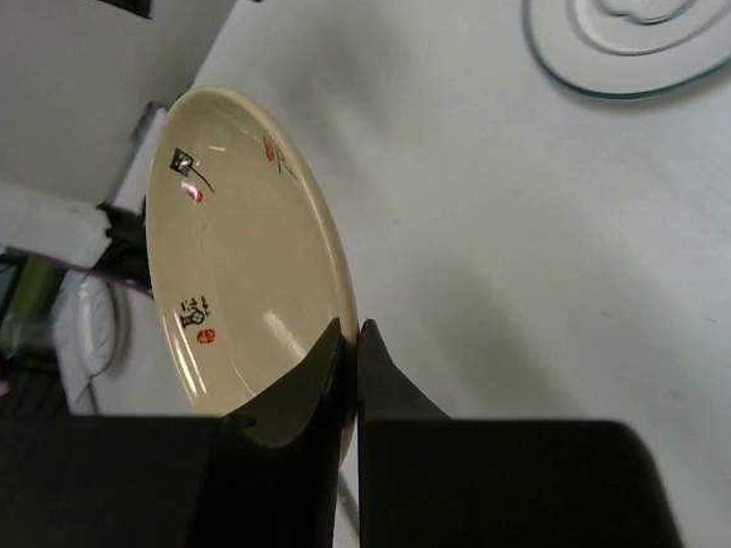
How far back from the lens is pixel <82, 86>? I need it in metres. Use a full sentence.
The range from the camera to pixel <82, 86> is 0.758 m.

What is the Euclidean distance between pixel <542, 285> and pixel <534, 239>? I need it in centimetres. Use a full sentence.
Pixel <542, 285> and pixel <534, 239> sit about 3.7 cm from each other.

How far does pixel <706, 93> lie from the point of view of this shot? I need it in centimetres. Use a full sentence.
Pixel <706, 93> lies at roughly 30.5 cm from the camera.

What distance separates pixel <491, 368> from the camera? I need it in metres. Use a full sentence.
The estimated depth of pixel <491, 368> from the camera is 0.394 m.

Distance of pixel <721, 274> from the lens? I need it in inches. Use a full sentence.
Looking through the camera, pixel <721, 274> is about 11.6 in away.

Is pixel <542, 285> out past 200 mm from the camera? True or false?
true

